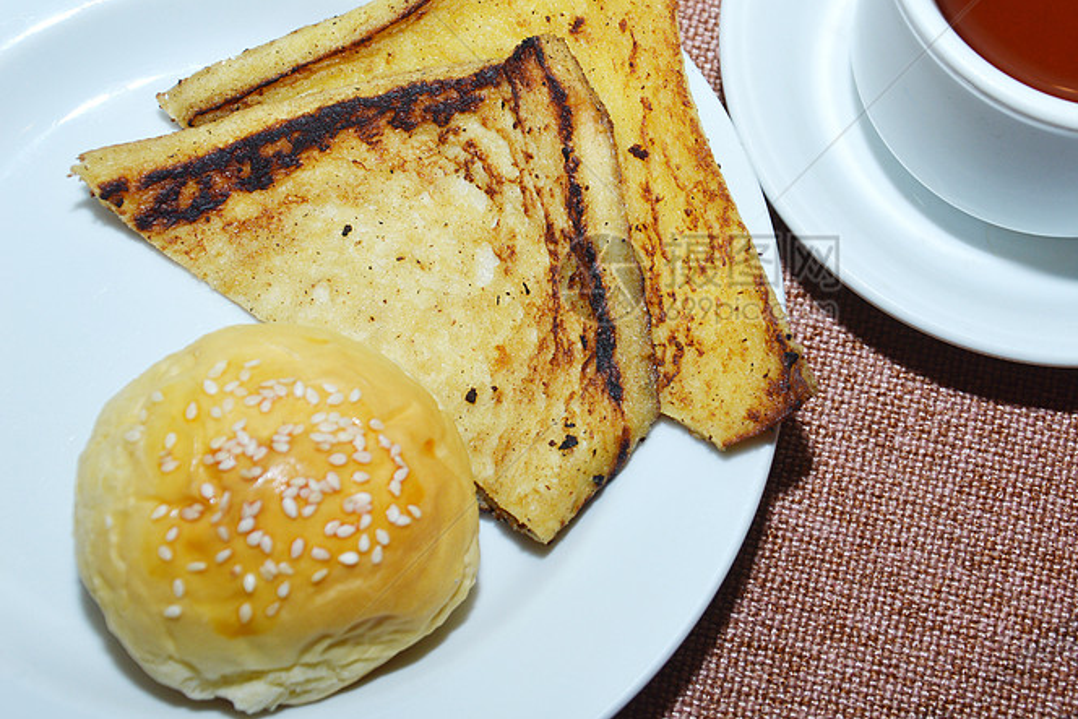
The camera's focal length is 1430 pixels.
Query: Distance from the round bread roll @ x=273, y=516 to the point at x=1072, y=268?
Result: It comes to 17.5 centimeters.
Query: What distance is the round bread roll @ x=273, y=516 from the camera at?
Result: Maybe 28.6 centimeters.
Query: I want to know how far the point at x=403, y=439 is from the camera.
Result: It's about 29.2 centimeters away.
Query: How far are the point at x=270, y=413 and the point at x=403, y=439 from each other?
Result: 2.7 centimeters
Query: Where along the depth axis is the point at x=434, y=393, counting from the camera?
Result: It's roughly 30.9 centimeters from the lens.
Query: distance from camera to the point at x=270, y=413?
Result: Roughly 29.0 centimeters.
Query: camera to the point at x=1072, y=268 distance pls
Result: That's 31.0 centimeters.
